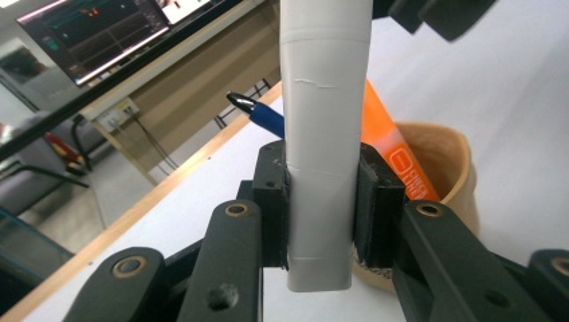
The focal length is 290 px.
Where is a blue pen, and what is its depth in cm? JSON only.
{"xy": [266, 117], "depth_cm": 15.2}
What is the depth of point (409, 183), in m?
0.151
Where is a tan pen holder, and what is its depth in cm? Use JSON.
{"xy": [438, 144], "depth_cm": 15.1}
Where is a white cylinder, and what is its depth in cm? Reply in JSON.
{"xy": [325, 24], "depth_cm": 7.5}
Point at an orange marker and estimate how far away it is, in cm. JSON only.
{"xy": [381, 136], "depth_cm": 15.1}
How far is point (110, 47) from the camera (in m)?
1.624
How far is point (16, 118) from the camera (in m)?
3.298
